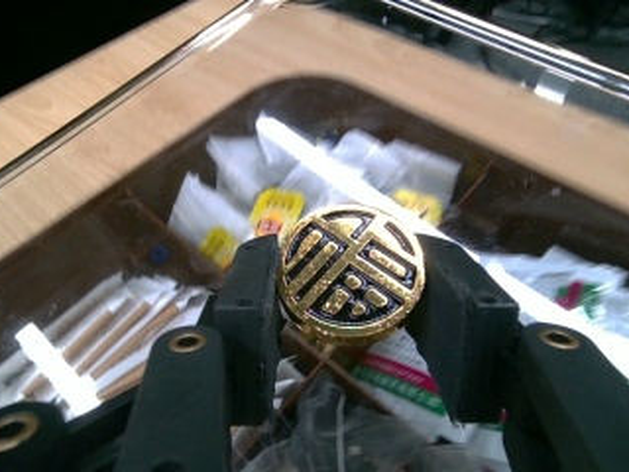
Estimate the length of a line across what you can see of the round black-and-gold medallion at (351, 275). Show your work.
Actual span ≈ 3.0 cm
Edges: (347, 205), (355, 342)
Span in the image = √((355 - 347)² + (342 - 205)²) = 137 px
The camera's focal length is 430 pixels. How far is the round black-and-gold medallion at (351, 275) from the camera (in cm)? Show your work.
Distance from the camera = focal length · actual span / span in the image = 430 · 3.0 / 137 = 9.4 cm
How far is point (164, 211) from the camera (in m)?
0.217
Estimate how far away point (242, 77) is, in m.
0.351
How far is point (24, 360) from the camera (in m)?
0.173
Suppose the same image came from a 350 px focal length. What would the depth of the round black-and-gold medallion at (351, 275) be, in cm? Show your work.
Distance from the camera = focal length · actual span / span in the image = 350 · 3.0 / 137 = 7.7 cm
